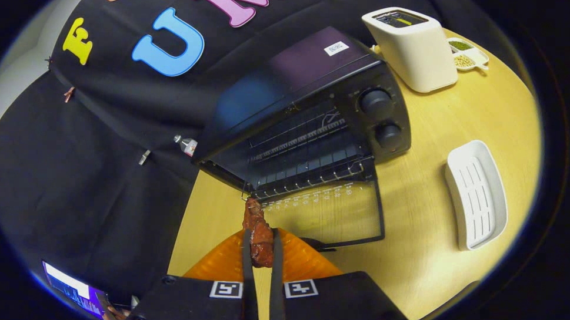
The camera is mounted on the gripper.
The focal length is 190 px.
how far away is the point at <273, 105> from the camera in this shot 23.5 cm
How much further away from here is the point at <182, 251> than the point at <369, 228>? 27.3 cm
Who's closer to the camera, the point at <277, 176> or the point at <164, 125>? the point at <277, 176>
Straight-line distance, the point at <114, 107> to the point at <369, 228>? 121.8 cm
Camera distance of the point at <343, 227>? 29.1 cm
Tell me how far into the scene the point at <114, 107> sits, measured from the camera. 69.8 cm
